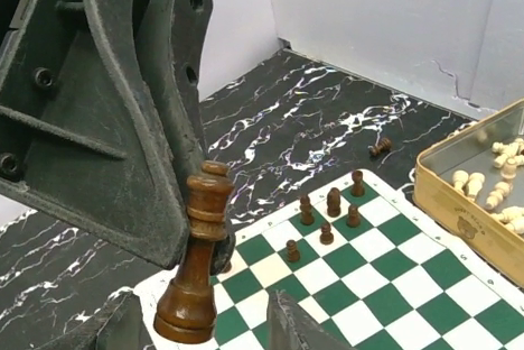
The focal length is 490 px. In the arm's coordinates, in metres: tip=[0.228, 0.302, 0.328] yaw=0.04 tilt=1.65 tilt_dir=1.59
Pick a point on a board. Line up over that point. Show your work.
Board: at (395, 287)
Going straight down, the gripper lands at: (201, 302)
Gap right in the image ≈ 0.121 m
Gap up in the image ≈ 0.222 m
Image right, in the arm's axes = (cos(yaw), sin(yaw)) = (cos(0.04), sin(0.04)) = (0.999, 0.040)
Image up, in the arm's axes = (-sin(yaw), cos(yaw)) = (-0.040, 0.999)
Move = gap right × image right + gap up × image up = 0.121 × (0.999, 0.040) + 0.222 × (-0.040, 0.999) = (0.112, 0.227) m
Target = tip + move = (0.228, 0.302) + (0.112, 0.227) = (0.340, 0.529) m
Length of the move = √(0.112² + 0.227²) = 0.253 m
Lined up before the move (within 0.02 m)? 0.253 ≥ 0.02, so no
